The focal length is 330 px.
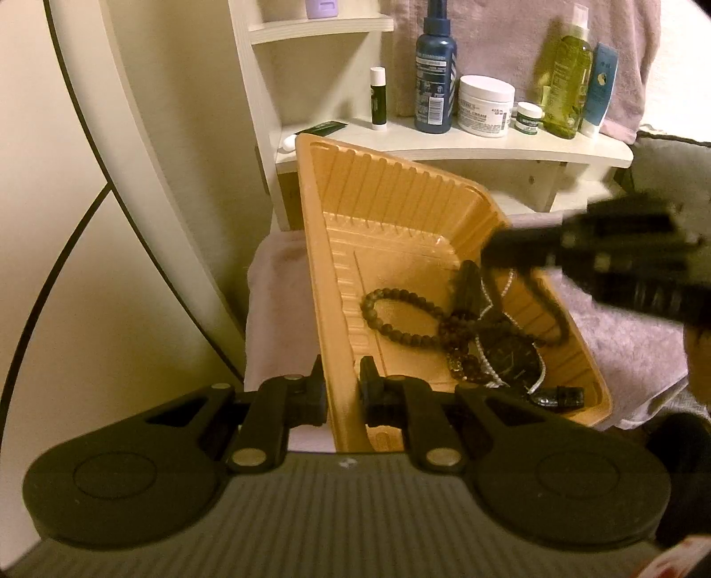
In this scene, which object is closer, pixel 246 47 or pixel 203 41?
pixel 246 47

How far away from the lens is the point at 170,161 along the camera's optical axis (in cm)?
37.7

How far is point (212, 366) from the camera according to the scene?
2.004 ft

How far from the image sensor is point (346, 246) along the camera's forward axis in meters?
0.285

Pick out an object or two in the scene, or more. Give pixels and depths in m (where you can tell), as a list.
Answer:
- cream shelf (489, 147): 0.311 m
- dark bead bracelet (391, 320)
- lip balm (378, 98): 0.308 m
- cream wall panel (74, 163)
- pearl strand (484, 314)
- brown bead bracelet (457, 351)

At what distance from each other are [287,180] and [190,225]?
0.757 feet

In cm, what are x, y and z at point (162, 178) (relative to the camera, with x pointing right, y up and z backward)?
(-23.7, 13.2, -35.8)

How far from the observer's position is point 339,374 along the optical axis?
0.396 feet

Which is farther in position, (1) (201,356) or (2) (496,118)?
(1) (201,356)

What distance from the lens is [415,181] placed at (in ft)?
0.974

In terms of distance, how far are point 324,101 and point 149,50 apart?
0.745 ft

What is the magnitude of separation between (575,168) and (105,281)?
27.87 inches

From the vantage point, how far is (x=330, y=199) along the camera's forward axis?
294mm

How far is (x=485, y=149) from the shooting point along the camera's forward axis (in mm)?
311

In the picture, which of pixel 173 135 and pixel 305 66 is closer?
pixel 305 66

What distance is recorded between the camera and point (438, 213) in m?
0.320

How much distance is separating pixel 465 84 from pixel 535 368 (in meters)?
0.290

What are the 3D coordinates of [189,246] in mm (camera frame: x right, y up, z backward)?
(-232, 54, -440)
